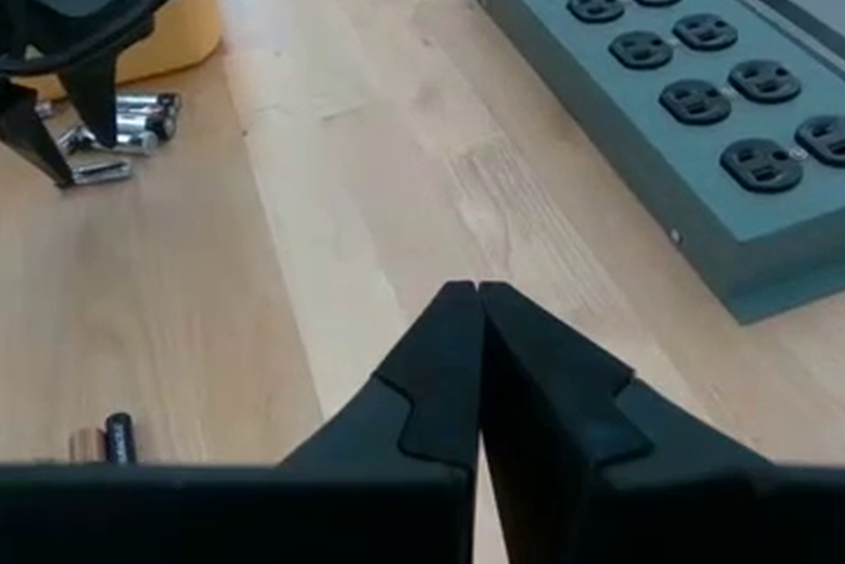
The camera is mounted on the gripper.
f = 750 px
How far forward of the tool tip is the grey power strip @ (792,186), along the tool axis?
A. 196mm
B. 332mm
C. 561mm
D. 948mm
A

side-to-side offset of the grey power strip @ (792,186) from fingertips
A. 150mm to the right
B. 150mm to the left
A

